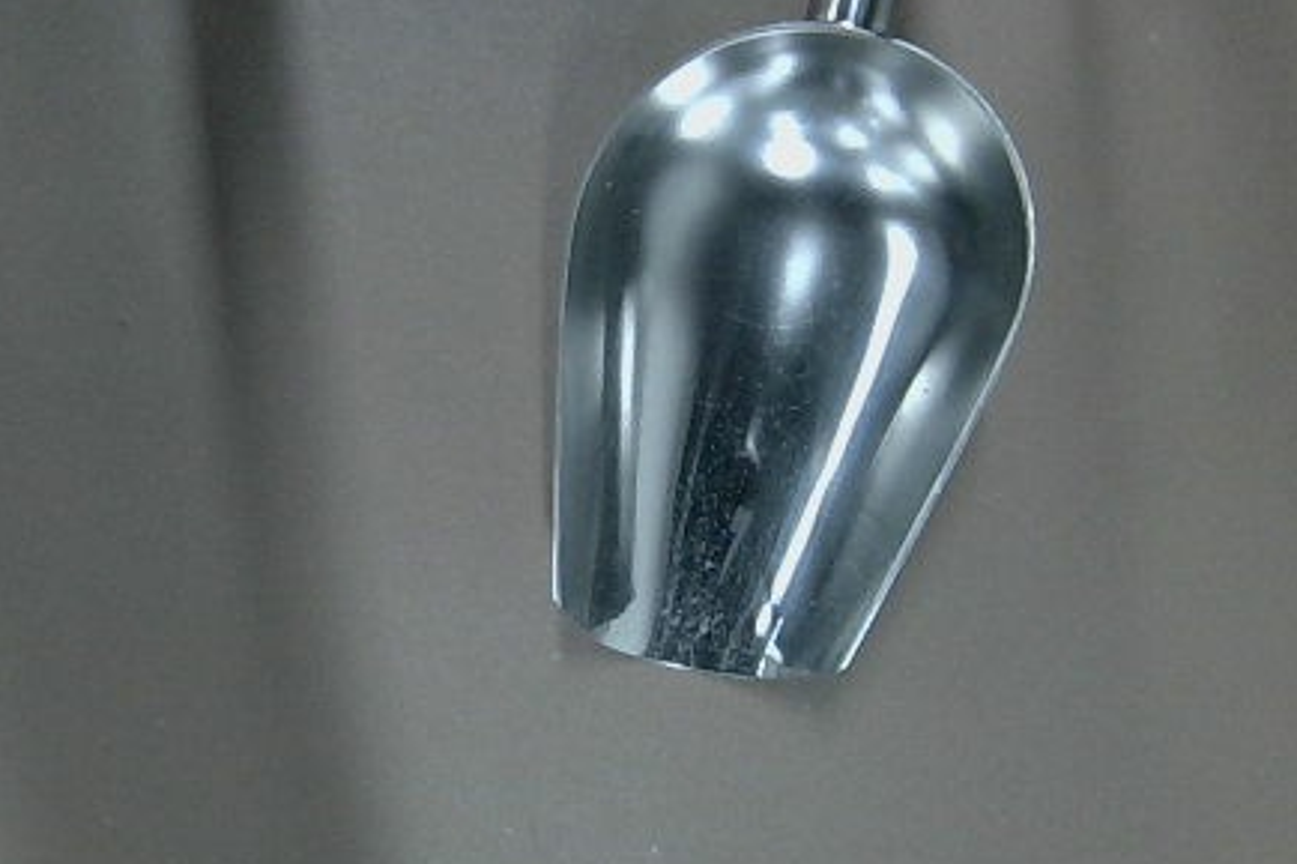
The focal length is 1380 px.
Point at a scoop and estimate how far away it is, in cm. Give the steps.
Pixel: (802, 261)
Opposite edges: (582, 195), (1030, 269)
Size in pixels = √((1030 − 582)² + (269 − 195)²) = 454 px
True size ≈ 9.6 cm
Distance from the camera = focal length × true size / size in pixels = 1380 × 9.6 / 454 = 29.2 cm
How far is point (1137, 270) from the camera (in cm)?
32.5
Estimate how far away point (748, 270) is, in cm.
29.7
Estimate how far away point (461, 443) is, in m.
0.332
